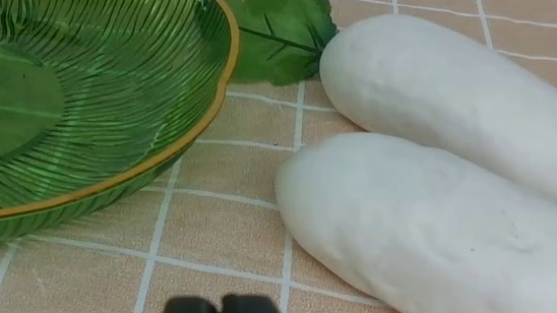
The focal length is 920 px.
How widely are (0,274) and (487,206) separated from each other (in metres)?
0.166

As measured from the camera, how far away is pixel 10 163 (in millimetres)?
360

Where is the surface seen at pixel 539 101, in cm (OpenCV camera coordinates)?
(10.3, -2.2, 38.0)

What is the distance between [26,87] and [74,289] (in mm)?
126

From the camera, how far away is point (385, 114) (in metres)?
0.398

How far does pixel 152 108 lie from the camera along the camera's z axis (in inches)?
15.10

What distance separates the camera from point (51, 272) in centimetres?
31.5

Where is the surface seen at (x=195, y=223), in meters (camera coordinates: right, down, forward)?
(-0.031, 0.025, 0.348)

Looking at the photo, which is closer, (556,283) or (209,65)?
(556,283)

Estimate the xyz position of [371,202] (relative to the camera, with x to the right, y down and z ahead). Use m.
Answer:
(0.031, 0.016, 0.318)

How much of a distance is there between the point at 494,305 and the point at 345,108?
0.142m

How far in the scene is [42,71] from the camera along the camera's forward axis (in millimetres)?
414

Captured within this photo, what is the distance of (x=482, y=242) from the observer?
30.4cm

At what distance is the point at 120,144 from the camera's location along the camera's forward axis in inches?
14.55

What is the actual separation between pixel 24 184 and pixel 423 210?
151 millimetres

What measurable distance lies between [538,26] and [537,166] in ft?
0.601

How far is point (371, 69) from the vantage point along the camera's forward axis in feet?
1.302

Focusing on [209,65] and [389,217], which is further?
[209,65]

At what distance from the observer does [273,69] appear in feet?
1.438

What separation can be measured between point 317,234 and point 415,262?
0.039m
